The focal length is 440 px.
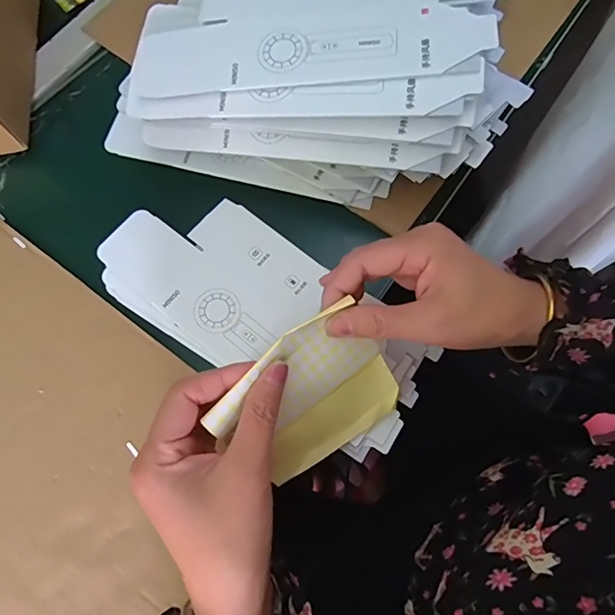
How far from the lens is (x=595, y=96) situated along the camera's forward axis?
0.566m

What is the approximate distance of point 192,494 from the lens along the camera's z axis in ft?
0.741

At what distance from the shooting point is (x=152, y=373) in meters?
0.362

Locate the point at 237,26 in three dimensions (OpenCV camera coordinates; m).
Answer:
(-0.056, -0.226, 0.351)

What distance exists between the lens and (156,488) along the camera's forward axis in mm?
226

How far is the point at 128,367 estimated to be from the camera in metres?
0.365

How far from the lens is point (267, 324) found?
368mm

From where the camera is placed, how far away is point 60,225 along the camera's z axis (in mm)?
407

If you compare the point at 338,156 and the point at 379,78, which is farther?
the point at 338,156

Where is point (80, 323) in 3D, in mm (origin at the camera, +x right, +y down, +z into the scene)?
(-197, 14, 378)

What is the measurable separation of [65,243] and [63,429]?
0.548 ft

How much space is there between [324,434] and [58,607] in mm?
227

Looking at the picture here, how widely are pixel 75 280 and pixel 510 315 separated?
35.4cm

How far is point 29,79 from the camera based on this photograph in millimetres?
449

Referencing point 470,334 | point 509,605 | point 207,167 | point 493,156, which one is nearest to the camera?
point 509,605

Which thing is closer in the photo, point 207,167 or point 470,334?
point 470,334

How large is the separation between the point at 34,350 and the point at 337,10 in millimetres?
372

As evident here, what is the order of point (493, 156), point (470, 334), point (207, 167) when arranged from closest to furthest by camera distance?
point (470, 334)
point (207, 167)
point (493, 156)

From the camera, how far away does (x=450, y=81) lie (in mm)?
317

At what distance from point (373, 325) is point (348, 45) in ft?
0.727

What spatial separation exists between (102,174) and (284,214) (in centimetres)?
23.9

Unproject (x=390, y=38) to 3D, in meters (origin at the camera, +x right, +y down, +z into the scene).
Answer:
(0.063, -0.203, 0.330)
